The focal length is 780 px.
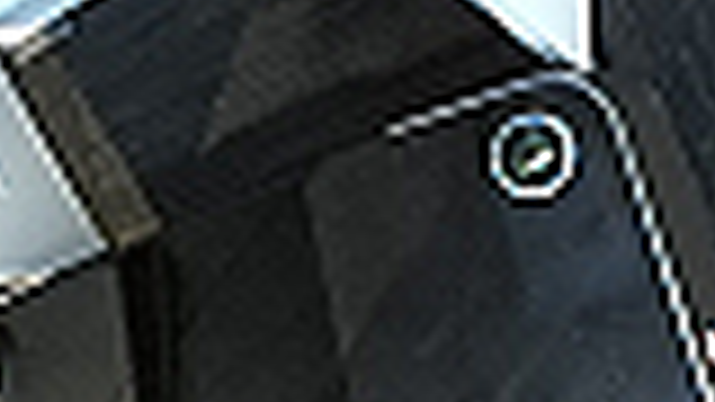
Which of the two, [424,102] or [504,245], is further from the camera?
[424,102]

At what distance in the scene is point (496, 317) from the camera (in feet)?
1.617

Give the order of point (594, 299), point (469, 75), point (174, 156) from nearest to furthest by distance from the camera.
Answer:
point (594, 299) < point (469, 75) < point (174, 156)

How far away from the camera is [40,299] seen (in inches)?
27.68

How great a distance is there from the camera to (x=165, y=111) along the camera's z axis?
98.7 cm

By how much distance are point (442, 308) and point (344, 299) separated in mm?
77

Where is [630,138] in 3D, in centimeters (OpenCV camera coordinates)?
(16.9, -3.9, 47.2)

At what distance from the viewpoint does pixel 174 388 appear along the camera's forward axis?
650 millimetres

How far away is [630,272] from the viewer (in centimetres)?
45.5

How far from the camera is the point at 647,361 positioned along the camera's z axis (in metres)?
0.441

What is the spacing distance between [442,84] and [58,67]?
1.786ft

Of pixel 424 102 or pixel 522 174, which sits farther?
pixel 424 102

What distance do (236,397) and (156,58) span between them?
0.522 m

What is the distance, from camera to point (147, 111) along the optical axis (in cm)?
99.9

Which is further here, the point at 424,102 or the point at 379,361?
the point at 424,102

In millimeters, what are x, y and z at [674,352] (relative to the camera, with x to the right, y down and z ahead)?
(185, 88, 434)

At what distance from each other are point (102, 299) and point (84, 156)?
0.421m

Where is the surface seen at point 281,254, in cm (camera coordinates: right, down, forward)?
(-5.9, 4.4, 63.3)

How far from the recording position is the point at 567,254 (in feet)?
1.561

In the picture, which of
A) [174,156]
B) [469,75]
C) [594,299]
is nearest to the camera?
[594,299]

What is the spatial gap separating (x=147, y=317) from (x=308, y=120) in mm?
319

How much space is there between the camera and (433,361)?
510 millimetres

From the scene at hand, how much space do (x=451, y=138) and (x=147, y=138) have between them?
1.870 ft
